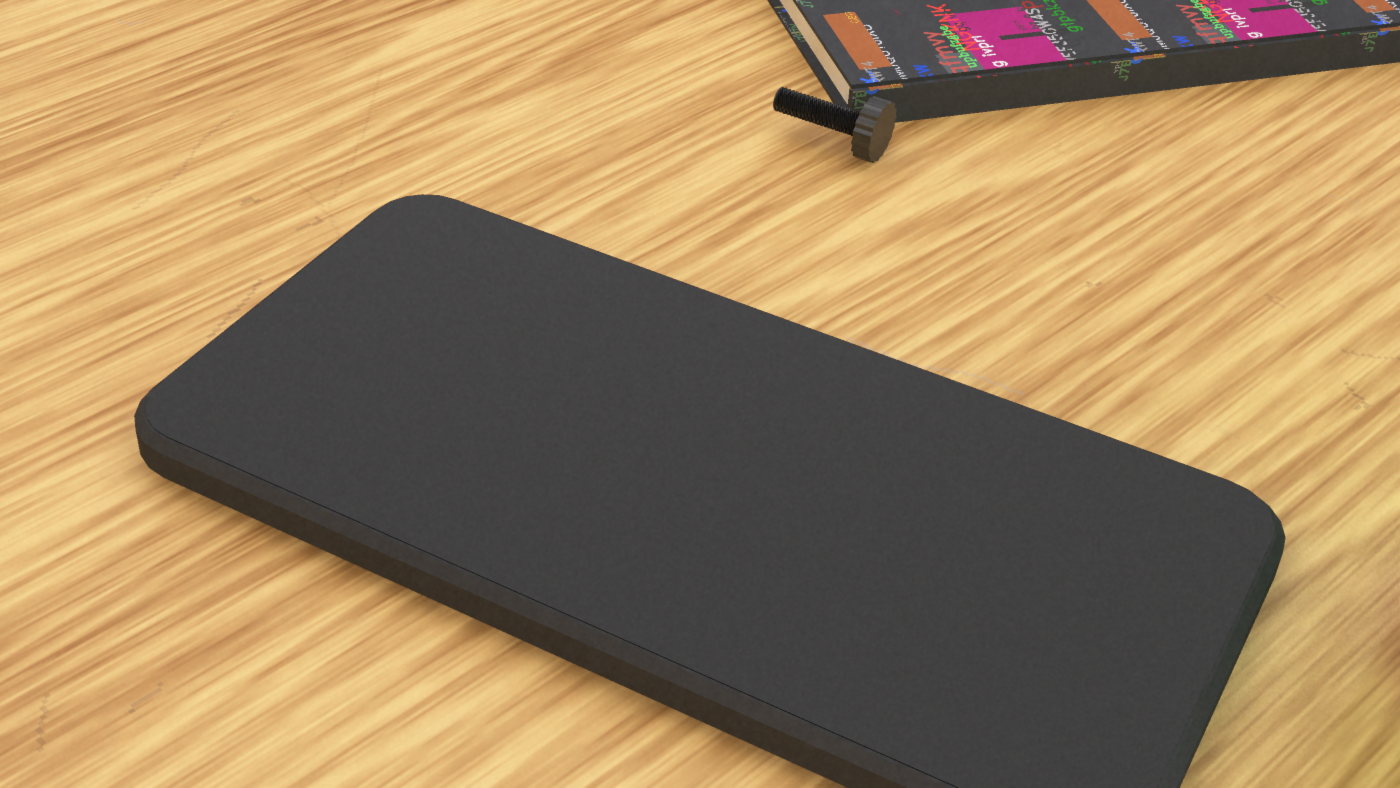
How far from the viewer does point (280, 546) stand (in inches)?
10.88

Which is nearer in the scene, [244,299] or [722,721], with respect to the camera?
[722,721]

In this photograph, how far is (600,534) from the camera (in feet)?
0.88

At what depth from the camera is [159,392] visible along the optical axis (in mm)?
289

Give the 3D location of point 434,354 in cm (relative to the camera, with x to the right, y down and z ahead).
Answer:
(-4.2, -0.6, 29.9)

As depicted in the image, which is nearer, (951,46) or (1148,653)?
(1148,653)

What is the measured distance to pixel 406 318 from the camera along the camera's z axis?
0.30 metres

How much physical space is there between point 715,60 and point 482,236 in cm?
8.7

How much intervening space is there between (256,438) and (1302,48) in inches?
9.09

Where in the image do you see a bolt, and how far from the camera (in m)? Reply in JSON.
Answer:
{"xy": [845, 120], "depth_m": 0.359}

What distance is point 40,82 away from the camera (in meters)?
0.37

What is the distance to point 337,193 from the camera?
1.136ft

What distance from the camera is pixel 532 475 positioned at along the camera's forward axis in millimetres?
278

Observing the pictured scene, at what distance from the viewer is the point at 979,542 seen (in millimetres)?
271

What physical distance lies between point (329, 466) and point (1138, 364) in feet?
0.44

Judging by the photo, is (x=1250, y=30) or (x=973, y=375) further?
(x=1250, y=30)

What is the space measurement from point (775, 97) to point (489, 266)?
7.7 cm

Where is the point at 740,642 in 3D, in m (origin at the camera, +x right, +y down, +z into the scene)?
(0.005, 0.033, 0.254)
